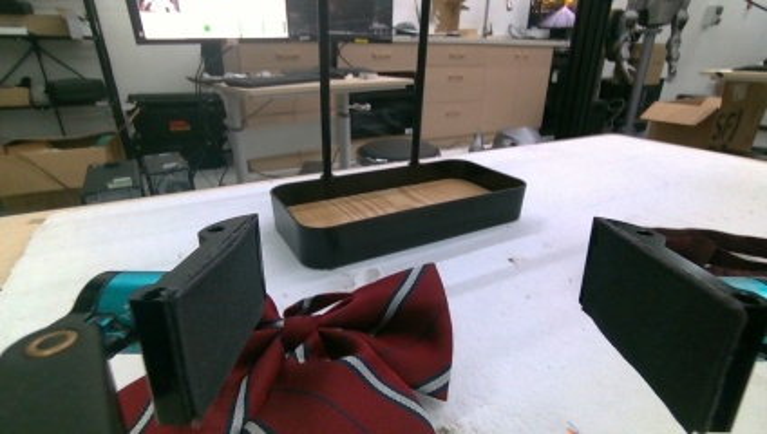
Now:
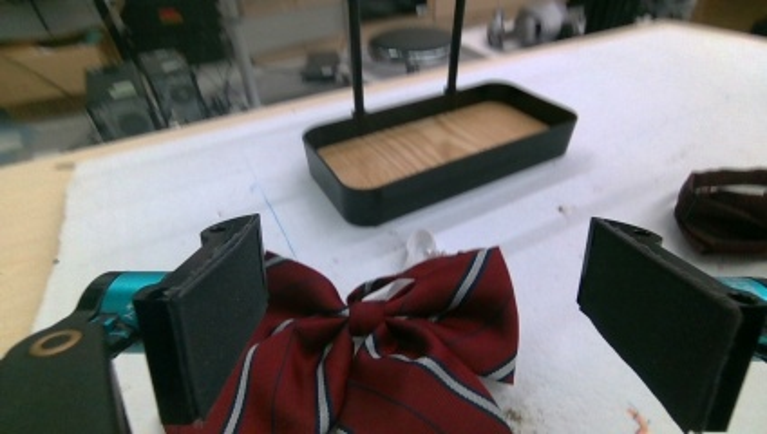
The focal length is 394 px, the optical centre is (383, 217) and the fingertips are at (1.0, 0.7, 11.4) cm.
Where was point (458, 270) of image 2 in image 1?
[393, 284]
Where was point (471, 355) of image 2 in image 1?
[404, 367]
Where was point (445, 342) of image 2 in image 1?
[378, 352]
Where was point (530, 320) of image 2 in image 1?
[473, 349]
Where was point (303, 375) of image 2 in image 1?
[227, 386]
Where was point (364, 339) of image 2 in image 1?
[295, 348]
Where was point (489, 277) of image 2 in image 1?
[422, 289]
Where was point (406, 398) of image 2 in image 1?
[325, 392]
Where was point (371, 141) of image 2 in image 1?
[337, 203]
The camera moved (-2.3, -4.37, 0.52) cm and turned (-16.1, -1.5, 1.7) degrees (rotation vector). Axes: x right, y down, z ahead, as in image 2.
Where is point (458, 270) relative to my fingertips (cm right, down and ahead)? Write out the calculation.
Same point in image 1: (393, 284)
Lens distortion: small
Without the rotation = (393, 284) rotated by (16.1, 1.5, -1.7) degrees = (404, 172)
Parallax in y = 172 - 270 = -98 px
Pixels from centre = 172 - 217 = -45 px
Depth = (focal length * move down - pixels from centre * move ahead) / parallax = (394 * (-4.37) - (-45) * 0.52) / (-98) = (-1721.78 - (-23.4)) / (-98) = -1698.38 / (-98) = 17.3 cm
Right of the camera = (x - centre x) * depth / focal length = (458 - 383) * 17.3 / 394 = 3.3 cm
Down from the camera = (y - centre y) * depth / focal length = (270 - 217) * 17.3 / 394 = 2.3 cm
From the fingertips = (right, down, depth) - fingertips = (3.3, 2.3, 17.3) - (1.0, 0.7, 11.4) = (2.3, 1.6, 5.9) cm
Between the fingers? no
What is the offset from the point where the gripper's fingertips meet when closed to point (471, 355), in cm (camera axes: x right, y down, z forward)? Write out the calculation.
Same point in image 1: (404, 367)
Lens distortion: small
Without the rotation = (404, 367) rotated by (16.1, 1.5, -1.7) degrees = (415, 249)
Parallax in y = 249 - 355 = -106 px
Pixels from centre = 249 - 217 = 32 px
Depth = (focal length * move down - pixels from centre * move ahead) / parallax = (394 * (-4.37) - 32 * 0.52) / (-106) = (-1721.78 - 16.64) / (-106) = -1738.42 / (-106) = 16.4 cm
Right of the camera = (x - centre x) * depth / focal length = (471 - 383) * 16.4 / 394 = 3.7 cm
Down from the camera = (y - centre y) * depth / focal length = (355 - 217) * 16.4 / 394 = 5.7 cm
From the fingertips = (right, down, depth) - fingertips = (3.7, 5.7, 16.4) - (1.0, 0.7, 11.4) = (2.7, 5.0, 5.0) cm
Between the fingers? no
